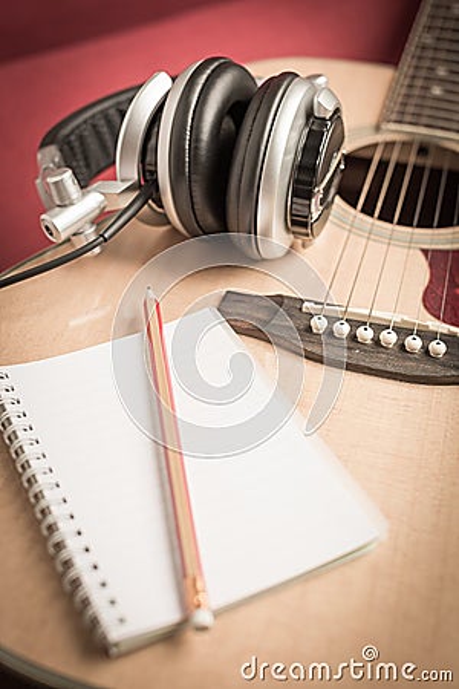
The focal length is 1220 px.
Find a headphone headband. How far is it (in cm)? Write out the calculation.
Position in the image: (87, 137)
Edges: (60, 164), (138, 86)
Size in the image = sqrt((138 - 60)^2 + (164 - 86)^2) = 110 px
Real size: about 6.4 cm
Depth = focal length * real size / size in the image = 1220 * 6.4 / 110 = 71.0 cm
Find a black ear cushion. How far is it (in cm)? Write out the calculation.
Position in the image: (207, 141)
Edges: (192, 233), (221, 58)
Size in the image = sqrt((221 - 192)^2 + (233 - 58)^2) = 177 px
Real size: about 8.7 cm
Depth = focal length * real size / size in the image = 1220 * 8.7 / 177 = 60.0 cm
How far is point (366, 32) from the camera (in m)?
0.94
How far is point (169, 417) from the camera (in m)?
0.55
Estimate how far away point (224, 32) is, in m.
0.91
